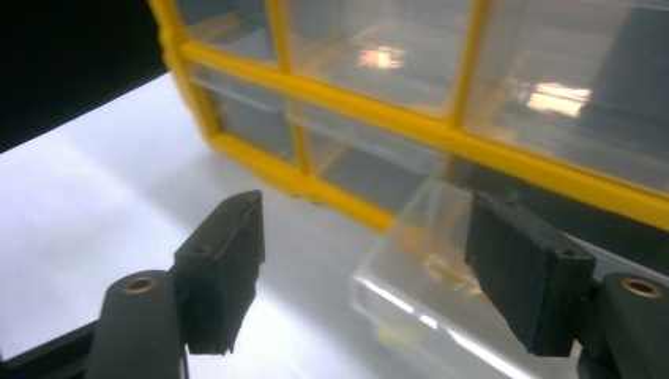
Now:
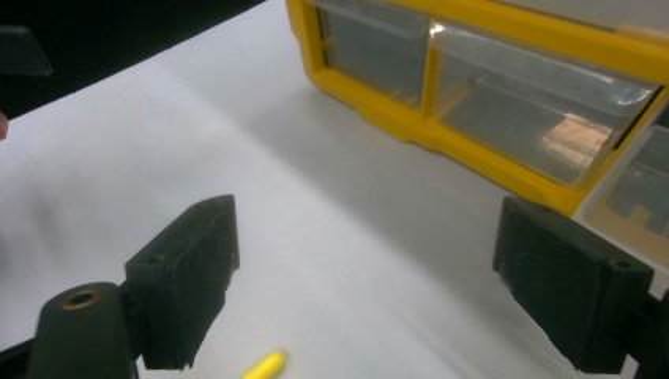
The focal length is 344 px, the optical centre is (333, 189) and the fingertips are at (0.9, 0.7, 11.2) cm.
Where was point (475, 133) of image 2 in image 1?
[345, 186]
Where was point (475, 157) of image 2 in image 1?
[347, 207]
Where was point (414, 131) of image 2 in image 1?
[298, 187]
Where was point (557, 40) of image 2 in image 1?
[370, 115]
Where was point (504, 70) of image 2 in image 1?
[342, 136]
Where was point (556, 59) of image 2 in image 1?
[376, 129]
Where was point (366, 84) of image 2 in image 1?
[257, 147]
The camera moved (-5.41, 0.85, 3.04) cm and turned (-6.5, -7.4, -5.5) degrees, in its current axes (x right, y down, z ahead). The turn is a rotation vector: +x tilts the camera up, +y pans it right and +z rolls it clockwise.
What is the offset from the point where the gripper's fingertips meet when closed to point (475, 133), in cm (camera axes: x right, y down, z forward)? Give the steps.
In image 1: (345, 186)
Lens distortion: small
Corrected for the turn = (345, 186) rotated by (6.5, 7.4, 5.5) degrees = (392, 150)
Shift in x = 392 - 475 = -83 px
Pixels from centre = 392 - 333 = 59 px
Depth = (focal length × move right - pixels from centre × move ahead) / shift = (344 × (-5.41) - 59 × 3.04) / (-83) = (-1861.04 - 179.36) / (-83) = -2040.4 / (-83) = 24.6 cm
Right of the camera = (x - centre x) × depth / focal length = (475 - 333) × 24.6 / 344 = 10.2 cm
Down from the camera = (y - centre y) × depth / focal length = (133 - 189) × 24.6 / 344 = -4.0 cm
Offset = (right, down, depth) - fingertips = (10.2, -4.0, 24.6) - (0.9, 0.7, 11.2) = (9.3, -4.7, 13.4) cm
If I closed now, would that point be between the fingertips? no
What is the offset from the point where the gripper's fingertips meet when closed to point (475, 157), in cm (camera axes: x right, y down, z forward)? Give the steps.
In image 1: (347, 207)
Lens distortion: small
Corrected for the turn = (347, 207) rotated by (6.5, 7.4, 5.5) degrees = (392, 171)
Shift in x = 392 - 475 = -83 px
Pixels from centre = 392 - 333 = 59 px
Depth = (focal length × move right - pixels from centre × move ahead) / shift = (344 × (-5.41) - 59 × 3.04) / (-83) = (-1861.04 - 179.36) / (-83) = -2040.4 / (-83) = 24.6 cm
Right of the camera = (x - centre x) × depth / focal length = (475 - 333) × 24.6 / 344 = 10.2 cm
Down from the camera = (y - centre y) × depth / focal length = (157 - 189) × 24.6 / 344 = -2.3 cm
Offset = (right, down, depth) - fingertips = (10.2, -2.3, 24.6) - (0.9, 0.7, 11.2) = (9.3, -3.0, 13.4) cm
If I closed now, would that point be between the fingertips? no
